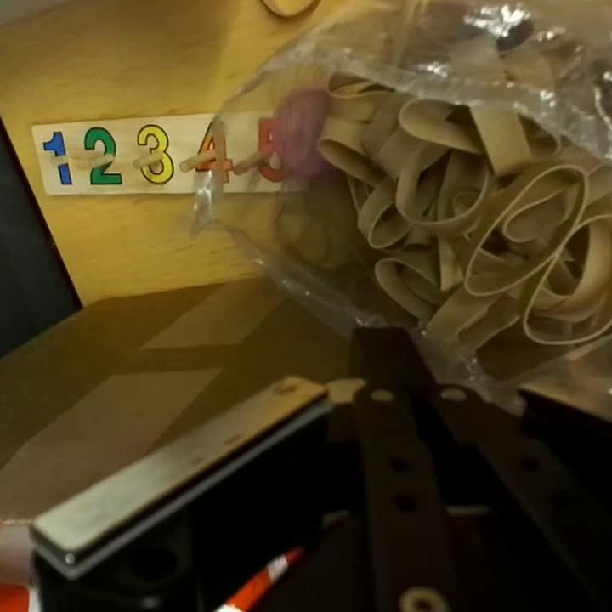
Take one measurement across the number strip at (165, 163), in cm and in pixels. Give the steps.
Real span ≈ 5.3 cm
Endpoints: (164, 117), (166, 193)
Span in pixels = √((166 − 164)² + (193 − 117)²) = 76 px
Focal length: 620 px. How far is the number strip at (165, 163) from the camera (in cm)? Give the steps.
Distance = focal length × real span / span in pixels = 620 × 5.3 / 76 = 43.2 cm
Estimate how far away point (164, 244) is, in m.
0.482
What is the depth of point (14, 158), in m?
0.509
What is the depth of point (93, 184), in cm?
48.0
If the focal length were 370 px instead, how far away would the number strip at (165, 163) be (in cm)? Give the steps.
Distance = focal length × real span / span in pixels = 370 × 5.3 / 76 = 25.8 cm
